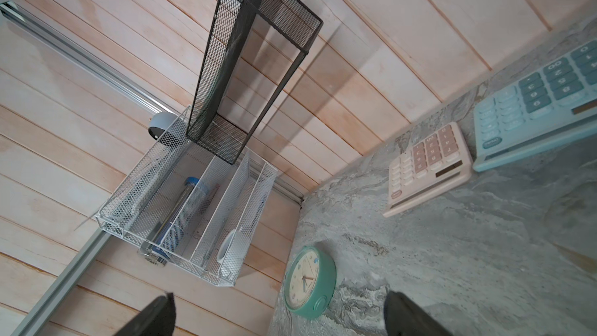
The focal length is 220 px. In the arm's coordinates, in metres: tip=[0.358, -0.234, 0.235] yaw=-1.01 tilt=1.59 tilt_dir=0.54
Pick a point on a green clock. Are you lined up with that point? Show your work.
Green clock: at (310, 280)
Where the gripper would land, going straight down: below the image
Offset right in the image ≈ -0.178 m
Offset up in the image ≈ 0.232 m
Image right, in the arm's axes = (cos(yaw), sin(yaw)) = (cos(-1.01), sin(-1.01)) = (0.532, -0.847)
Image up, in the arm's axes = (-sin(yaw), cos(yaw)) = (0.847, 0.532)
Move = offset right × image right + offset up × image up = -0.178 × (0.532, -0.847) + 0.232 × (0.847, 0.532) = (0.102, 0.274) m
New position = tip + move = (0.358, -0.234) + (0.102, 0.274) = (0.460, 0.040) m
Distance to move = √(0.102² + 0.274²) = 0.292 m
Lined up (within 0.02 m)? 0.292 ≥ 0.02, so no
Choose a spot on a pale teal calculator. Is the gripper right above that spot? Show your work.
Pale teal calculator: at (526, 115)
Where the gripper would land, going straight down: below the image
Offset right in the image ≈ 0.187 m
Offset up in the image ≈ 0.183 m
Image right, in the arm's axes = (cos(yaw), sin(yaw)) = (cos(-1.01), sin(-1.01)) = (0.532, -0.847)
Image up, in the arm's axes = (-sin(yaw), cos(yaw)) = (0.847, 0.532)
Move = offset right × image right + offset up × image up = 0.187 × (0.532, -0.847) + 0.183 × (0.847, 0.532) = (0.254, -0.061) m
New position = tip + move = (0.358, -0.234) + (0.254, -0.061) = (0.612, -0.295) m
Distance to move = √(0.254² + (-0.061)²) = 0.261 m
Lined up (within 0.02 m)? 0.261 ≥ 0.02, so no
